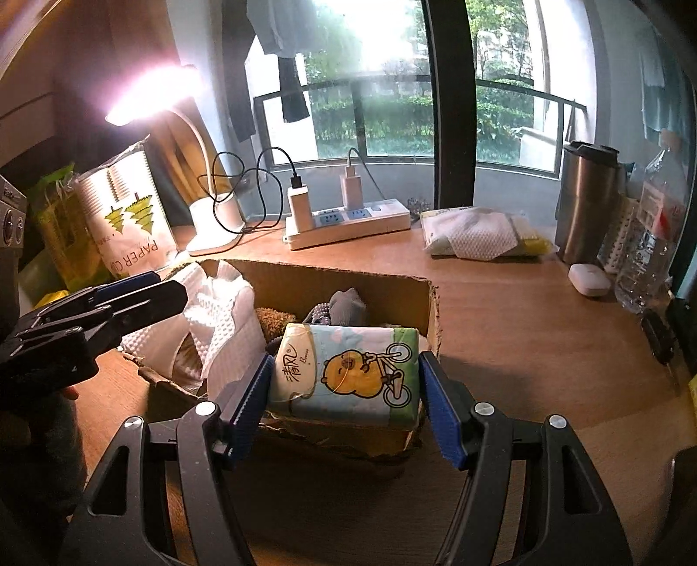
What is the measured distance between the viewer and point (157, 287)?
0.371 ft

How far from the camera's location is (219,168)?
41.9 cm

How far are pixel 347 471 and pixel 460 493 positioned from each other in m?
0.076

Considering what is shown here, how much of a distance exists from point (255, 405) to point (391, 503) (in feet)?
0.379

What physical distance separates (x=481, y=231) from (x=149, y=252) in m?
0.503

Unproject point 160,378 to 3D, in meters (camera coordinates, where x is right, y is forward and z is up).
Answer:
(-0.116, 0.132, -0.059)

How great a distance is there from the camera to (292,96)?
0.436 metres

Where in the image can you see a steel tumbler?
(588, 200)

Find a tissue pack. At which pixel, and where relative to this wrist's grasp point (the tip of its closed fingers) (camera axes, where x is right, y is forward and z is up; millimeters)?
[348,374], offset (1, -24, 0)

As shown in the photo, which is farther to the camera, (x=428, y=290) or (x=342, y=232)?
(x=342, y=232)

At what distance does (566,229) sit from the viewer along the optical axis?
26.6 cm

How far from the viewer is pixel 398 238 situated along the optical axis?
377mm

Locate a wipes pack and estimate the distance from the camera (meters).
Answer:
[479,237], 0.300 meters

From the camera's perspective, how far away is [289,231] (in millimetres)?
380

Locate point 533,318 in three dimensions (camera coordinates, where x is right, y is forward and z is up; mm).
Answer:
(191, 220, -34)

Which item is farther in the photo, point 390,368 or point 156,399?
point 156,399

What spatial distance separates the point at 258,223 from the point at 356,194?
19.5 cm

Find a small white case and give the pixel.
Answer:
[588, 278]

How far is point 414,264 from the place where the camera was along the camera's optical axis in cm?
32.2

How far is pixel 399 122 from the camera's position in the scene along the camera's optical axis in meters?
0.443

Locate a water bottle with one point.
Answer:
(649,244)

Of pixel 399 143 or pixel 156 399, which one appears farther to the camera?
pixel 399 143
